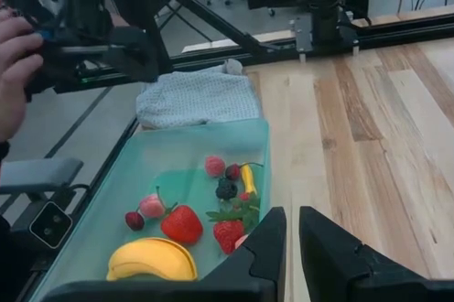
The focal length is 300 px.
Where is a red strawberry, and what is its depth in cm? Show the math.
Position in the image: (182, 228)
Opposite edges: (170, 214), (197, 240)
Apparent size = sqrt((197 - 170)**2 + (240 - 214)**2) = 37 px
Physical size ~ 4.1 cm
Depth = focal length * physical size / apparent size = 300 * 4.1 / 37 = 33.2 cm
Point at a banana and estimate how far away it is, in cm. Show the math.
Position in the image: (156, 256)
Opposite edges: (110, 258), (192, 258)
Apparent size = 192 - 110 = 82 px
Physical size ~ 8.3 cm
Depth = focal length * physical size / apparent size = 300 * 8.3 / 82 = 30.4 cm
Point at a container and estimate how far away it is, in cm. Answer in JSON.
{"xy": [162, 156], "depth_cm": 41.6}
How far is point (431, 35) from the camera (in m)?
0.59
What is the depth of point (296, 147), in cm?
42.3
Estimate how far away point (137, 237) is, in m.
0.35
